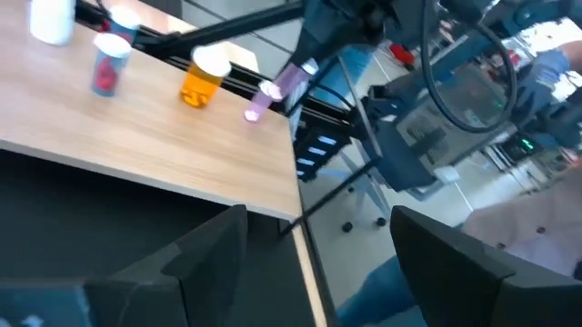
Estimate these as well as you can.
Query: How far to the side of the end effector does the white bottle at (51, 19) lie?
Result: 10.1 inches left.
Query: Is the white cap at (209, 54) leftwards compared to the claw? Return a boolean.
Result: True
